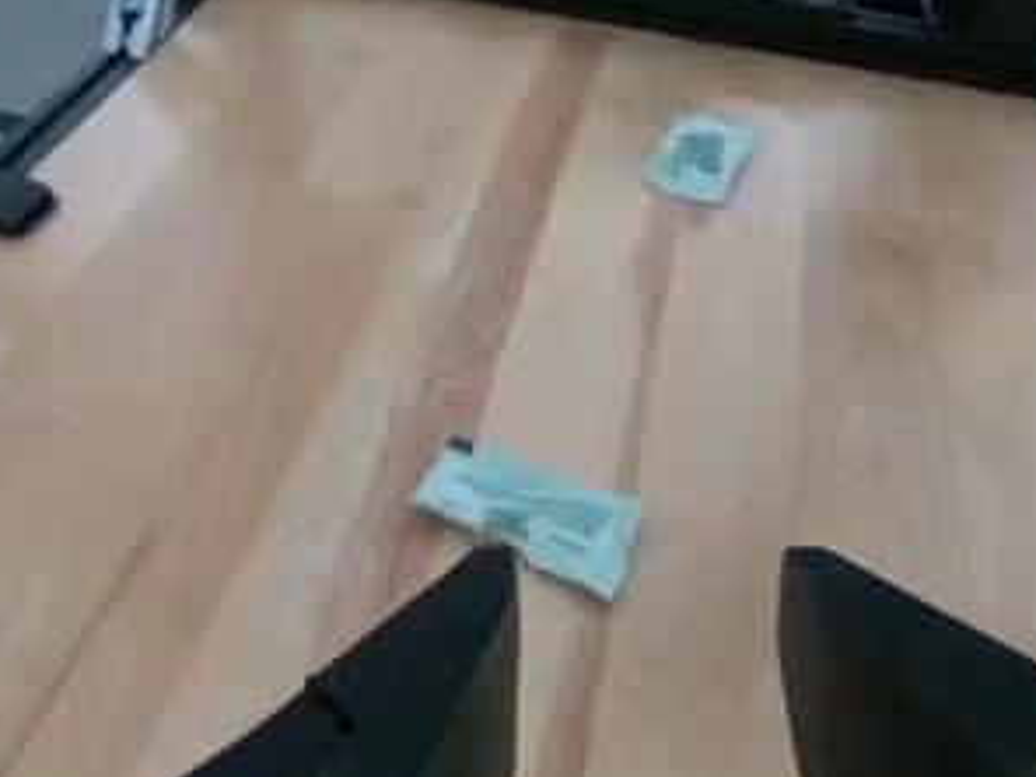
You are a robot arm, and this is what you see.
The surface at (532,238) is 0.0 centimetres above the work surface.
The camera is 22.8 centimetres above the work surface.
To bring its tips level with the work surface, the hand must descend 14.3 centimetres.
